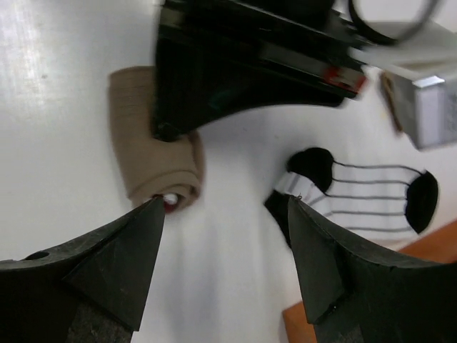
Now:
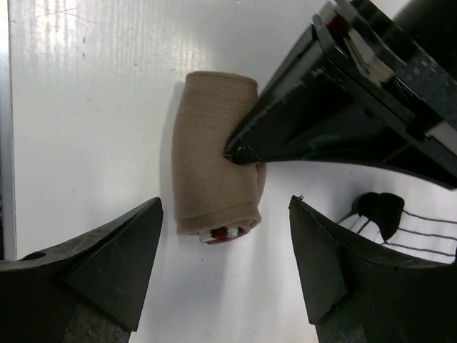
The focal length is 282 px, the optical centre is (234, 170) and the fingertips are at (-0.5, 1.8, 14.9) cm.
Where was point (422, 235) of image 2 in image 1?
[364, 184]
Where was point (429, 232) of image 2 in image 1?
[372, 180]
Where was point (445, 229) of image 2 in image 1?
[388, 175]
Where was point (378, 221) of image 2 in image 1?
[310, 175]
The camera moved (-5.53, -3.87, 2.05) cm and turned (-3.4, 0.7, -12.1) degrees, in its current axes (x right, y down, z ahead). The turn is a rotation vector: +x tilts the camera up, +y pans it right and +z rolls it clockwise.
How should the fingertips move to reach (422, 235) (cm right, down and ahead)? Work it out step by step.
Same point in image 1: (364, 184)
Lens distortion: small
Corrected for the turn = (364, 184) rotated by (3.4, -0.7, 12.1) degrees = (355, 194)
Parallax in x = 355 - 422 = -67 px
Pixels from centre = 355 - 234 = 121 px
Depth = (focal length * move right - pixels from centre * move ahead) / parallax = (282 * (-5.53) - 121 * 2.05) / (-67) = (-1559.46 - 248.05) / (-67) = -1807.51 / (-67) = 27.0 cm
Right of the camera ≈ 18.3 cm
Down from the camera ≈ 6.4 cm
From the fingertips = (right, down, depth) - fingertips = (18.3, 6.4, 27.0) - (-0.5, 1.8, 14.9) = (18.8, 4.6, 12.1) cm
Is that point where the fingertips would close? no
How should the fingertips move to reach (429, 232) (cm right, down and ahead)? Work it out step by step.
Same point in image 1: (372, 180)
Lens distortion: small
Corrected for the turn = (372, 180) rotated by (3.4, -0.7, 12.1) degrees = (364, 191)
Parallax in x = 364 - 429 = -65 px
Pixels from centre = 364 - 234 = 130 px
Depth = (focal length * move right - pixels from centre * move ahead) / parallax = (282 * (-5.53) - 130 * 2.05) / (-65) = (-1559.46 - 266.5) / (-65) = -1825.96 / (-65) = 28.1 cm
Right of the camera ≈ 19.7 cm
Down from the camera ≈ 6.3 cm
From the fingertips = (right, down, depth) - fingertips = (19.7, 6.3, 28.1) - (-0.5, 1.8, 14.9) = (20.2, 4.5, 13.2) cm
Is that point where the fingertips would close? no
